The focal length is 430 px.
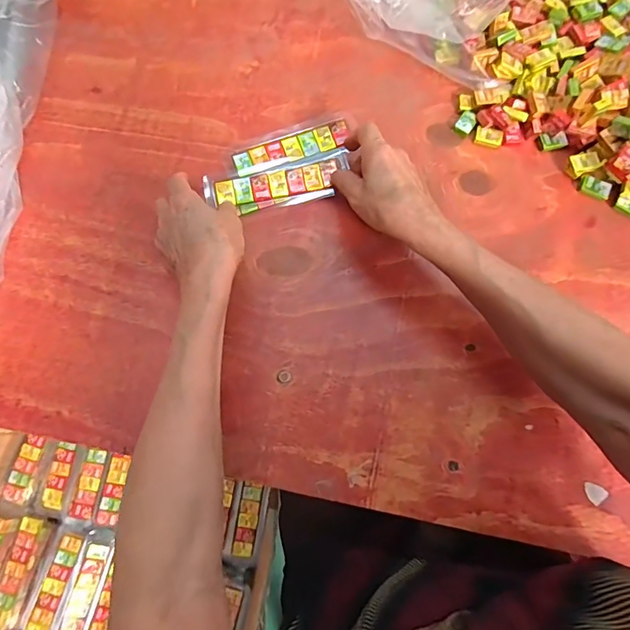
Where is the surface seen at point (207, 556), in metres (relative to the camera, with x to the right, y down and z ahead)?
(-0.067, 0.149, 0.273)

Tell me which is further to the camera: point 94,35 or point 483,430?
point 94,35

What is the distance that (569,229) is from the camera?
42.1 centimetres

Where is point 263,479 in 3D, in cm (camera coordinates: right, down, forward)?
(-4.4, 13.6, 36.6)

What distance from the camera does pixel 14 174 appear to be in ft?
1.288

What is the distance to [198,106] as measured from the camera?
1.416ft

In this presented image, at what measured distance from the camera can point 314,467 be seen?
369mm

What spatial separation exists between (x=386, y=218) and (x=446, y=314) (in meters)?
0.117

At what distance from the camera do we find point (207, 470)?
0.939 feet

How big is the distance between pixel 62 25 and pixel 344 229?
384mm

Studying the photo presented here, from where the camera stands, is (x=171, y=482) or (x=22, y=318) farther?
(x=22, y=318)

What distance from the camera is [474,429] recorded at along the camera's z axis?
382 mm

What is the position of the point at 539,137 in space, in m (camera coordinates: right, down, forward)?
(0.225, -0.180, 0.432)

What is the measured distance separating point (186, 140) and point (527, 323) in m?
0.354

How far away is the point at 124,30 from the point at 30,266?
280mm

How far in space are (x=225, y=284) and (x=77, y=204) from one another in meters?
0.211

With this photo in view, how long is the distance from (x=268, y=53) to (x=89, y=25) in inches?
7.91

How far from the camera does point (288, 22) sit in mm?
455

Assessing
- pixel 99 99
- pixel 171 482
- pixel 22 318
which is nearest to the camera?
pixel 171 482

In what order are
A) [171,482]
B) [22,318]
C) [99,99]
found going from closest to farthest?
[171,482]
[22,318]
[99,99]

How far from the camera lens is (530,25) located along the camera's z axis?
438 mm

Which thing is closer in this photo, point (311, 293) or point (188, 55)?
point (311, 293)

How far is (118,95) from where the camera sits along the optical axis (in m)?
0.427
